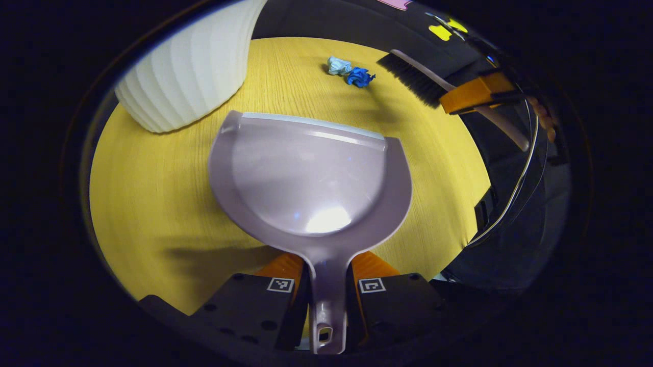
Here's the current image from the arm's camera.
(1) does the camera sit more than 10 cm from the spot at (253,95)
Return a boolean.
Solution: True
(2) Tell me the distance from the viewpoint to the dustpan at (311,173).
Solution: Around 15.9 cm.
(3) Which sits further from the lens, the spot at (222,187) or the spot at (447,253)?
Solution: I'd go with the spot at (447,253).
